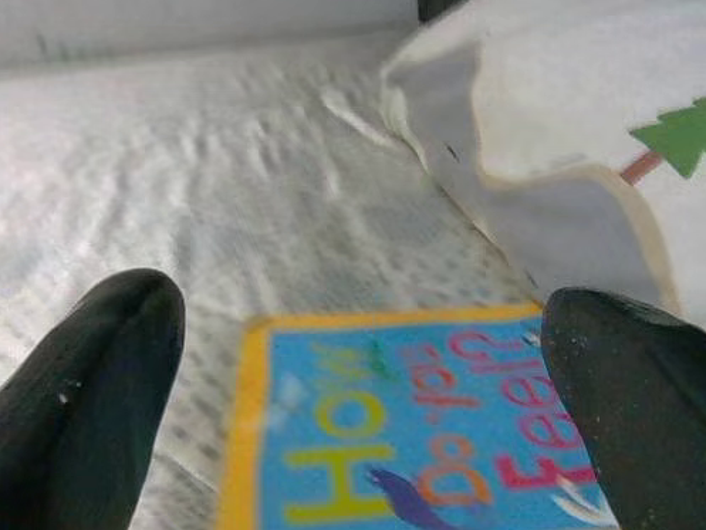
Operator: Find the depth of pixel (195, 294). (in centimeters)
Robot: 38.3 centimeters
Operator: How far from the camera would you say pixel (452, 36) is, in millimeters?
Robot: 491 millimeters
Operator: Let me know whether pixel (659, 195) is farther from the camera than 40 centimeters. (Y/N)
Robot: N
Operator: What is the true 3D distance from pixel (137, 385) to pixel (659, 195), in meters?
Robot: 0.240 meters
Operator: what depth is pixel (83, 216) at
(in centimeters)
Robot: 51.8 centimeters
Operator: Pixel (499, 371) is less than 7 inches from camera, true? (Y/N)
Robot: N
